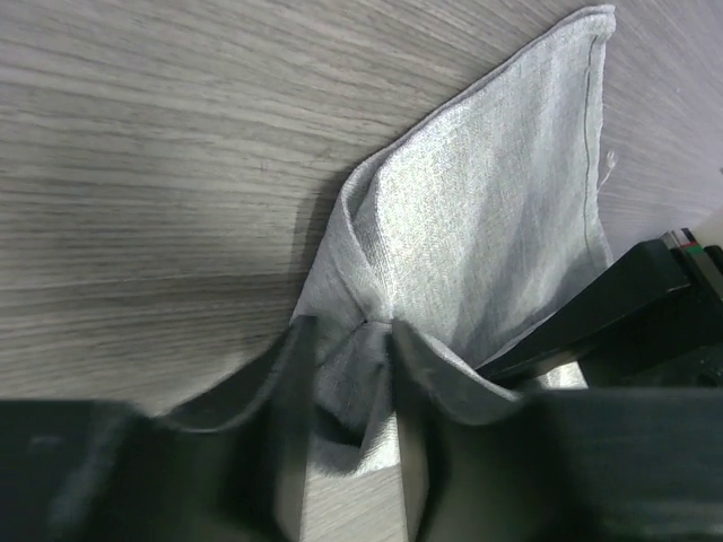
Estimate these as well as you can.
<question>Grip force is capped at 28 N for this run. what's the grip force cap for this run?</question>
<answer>28 N</answer>
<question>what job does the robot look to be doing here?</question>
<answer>It looks like it's handling a piece of fabric, maybe folding it.</answer>
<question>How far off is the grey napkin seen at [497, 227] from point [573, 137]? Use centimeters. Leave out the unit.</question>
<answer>7.6</answer>
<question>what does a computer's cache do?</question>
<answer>It keeps recently or often used data close by so it can be read faster.</answer>
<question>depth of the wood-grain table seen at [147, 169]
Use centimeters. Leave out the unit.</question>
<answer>11.1</answer>
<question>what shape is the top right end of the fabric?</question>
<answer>It comes to a rounded, corner-like point.</answer>
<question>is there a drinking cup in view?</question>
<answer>No, there's no cup in the photo.</answer>
